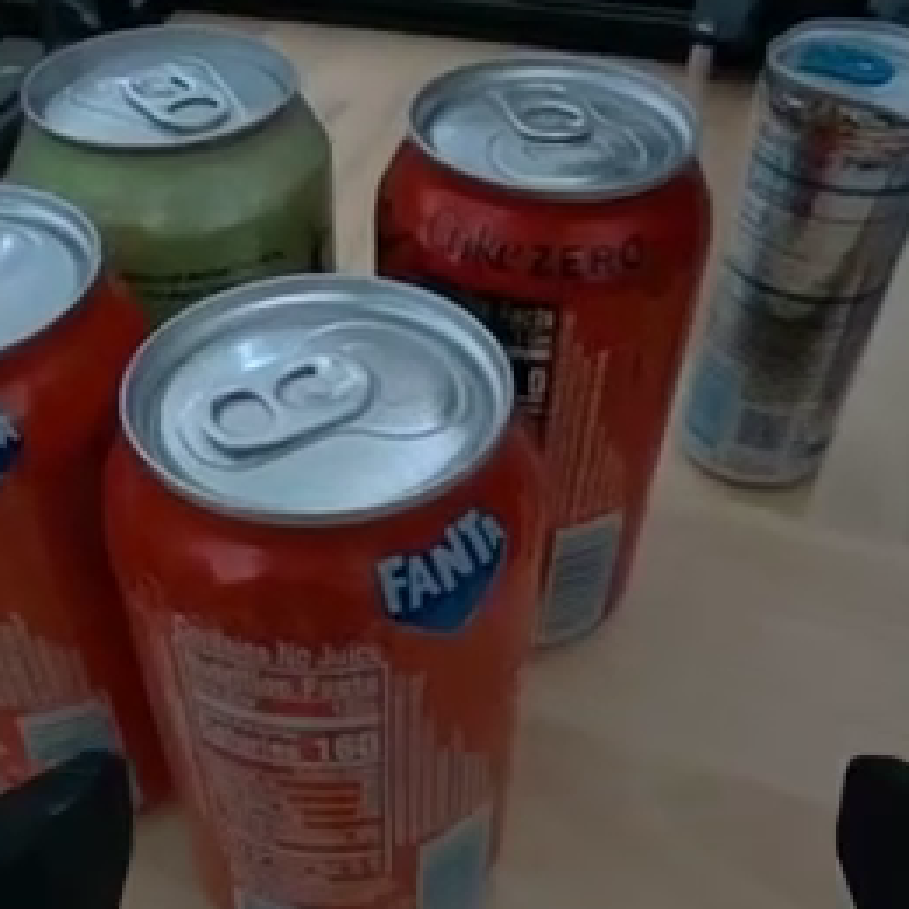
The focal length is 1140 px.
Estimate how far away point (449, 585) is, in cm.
15.1
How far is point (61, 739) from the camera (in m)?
0.220
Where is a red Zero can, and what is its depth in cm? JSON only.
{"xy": [547, 309], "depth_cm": 20.7}
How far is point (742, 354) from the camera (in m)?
0.359
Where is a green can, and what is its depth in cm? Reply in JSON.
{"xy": [173, 148], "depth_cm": 20.9}
